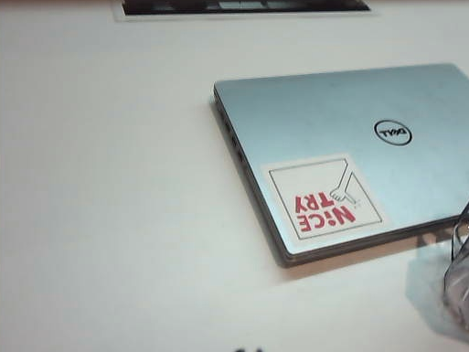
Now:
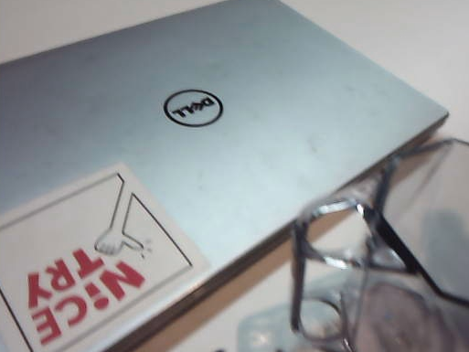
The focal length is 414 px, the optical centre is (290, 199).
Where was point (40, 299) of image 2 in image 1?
[301, 210]
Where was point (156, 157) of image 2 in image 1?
[367, 155]
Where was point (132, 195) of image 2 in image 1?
[351, 173]
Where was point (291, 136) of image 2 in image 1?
[455, 167]
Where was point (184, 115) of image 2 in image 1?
[386, 135]
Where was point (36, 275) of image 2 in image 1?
[299, 198]
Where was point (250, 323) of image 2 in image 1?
[406, 267]
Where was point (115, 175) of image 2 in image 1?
[343, 159]
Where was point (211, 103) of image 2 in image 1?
[404, 132]
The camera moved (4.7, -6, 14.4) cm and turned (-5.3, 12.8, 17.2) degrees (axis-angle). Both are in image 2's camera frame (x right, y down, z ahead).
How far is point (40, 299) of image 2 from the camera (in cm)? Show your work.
Same point in image 1: (301, 210)
Lens distortion: small
With the camera's turn undone = (301, 210) rotated by (5.3, -12.8, -17.2) degrees = (206, 182)
Parallax in x = 206 − 40 = 166 px
Pixels from centre = 206 − 290 = -84 px
Depth = (focal length × move right − pixels from centre × move ahead) / parallax = (414 × 4.7 − (-84) × 14.4) / 166 = (1945.8 − (-1209.6)) / 166 = 3155.4 / 166 = 19.0 cm
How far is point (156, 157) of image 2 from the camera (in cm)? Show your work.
Same point in image 1: (367, 155)
Lens distortion: small
With the camera's turn undone = (367, 155) rotated by (5.3, -12.8, -17.2) degrees = (253, 110)
Parallax in x = 253 − 156 = 97 px
Pixels from centre = 253 − 290 = -37 px
Depth = (focal length × move right − pixels from centre × move ahead) / parallax = (414 × 4.7 − (-37) × 14.4) / 97 = (1945.8 − (-532.8)) / 97 = 2478.6 / 97 = 25.6 cm
